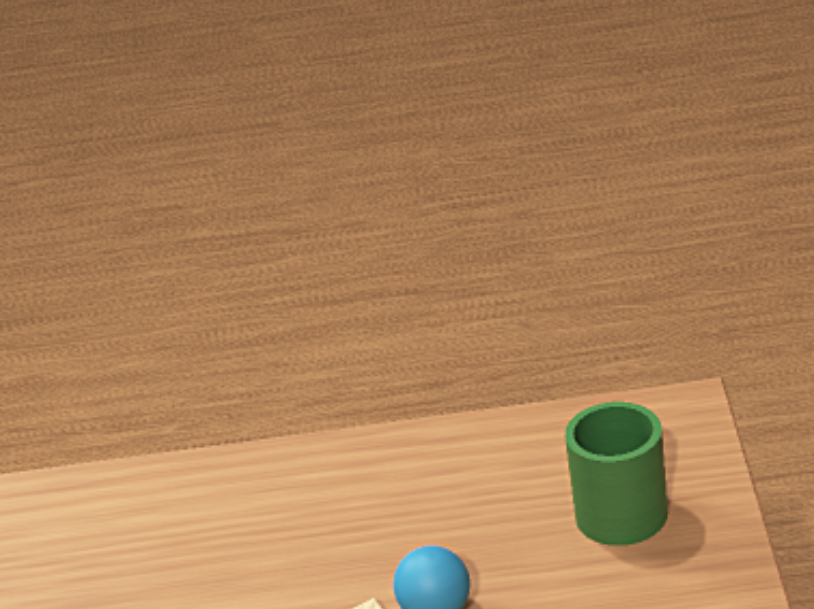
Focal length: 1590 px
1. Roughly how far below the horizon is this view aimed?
approximately 32°
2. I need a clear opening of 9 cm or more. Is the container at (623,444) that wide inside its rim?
nope
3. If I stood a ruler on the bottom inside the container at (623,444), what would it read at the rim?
approximately 6 cm
